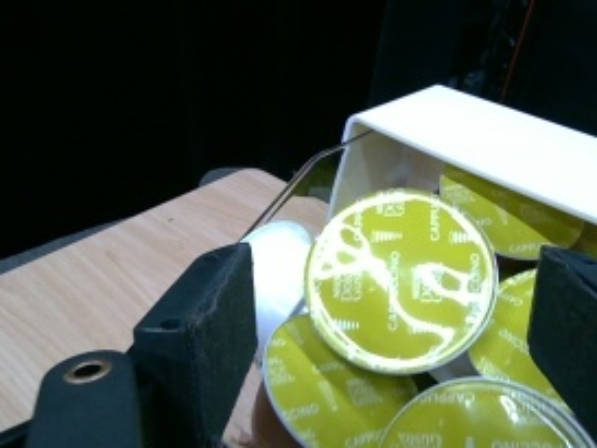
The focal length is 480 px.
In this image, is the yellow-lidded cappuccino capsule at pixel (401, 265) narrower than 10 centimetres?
Yes.

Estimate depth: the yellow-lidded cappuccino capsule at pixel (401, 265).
About 13.1 centimetres.

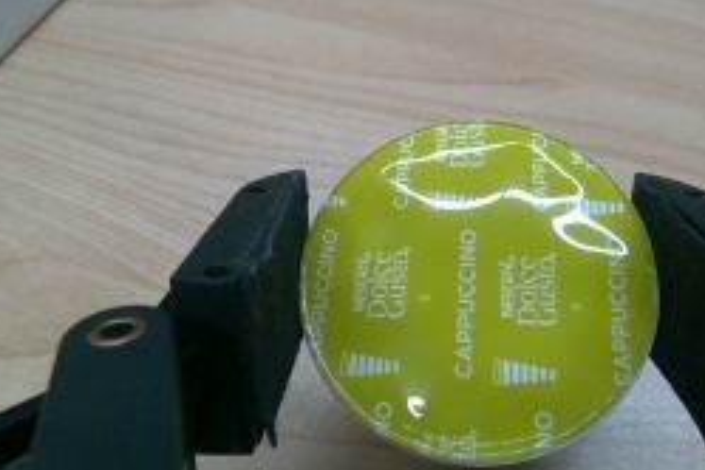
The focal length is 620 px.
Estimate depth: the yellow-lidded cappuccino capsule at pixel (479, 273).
About 8.7 centimetres.

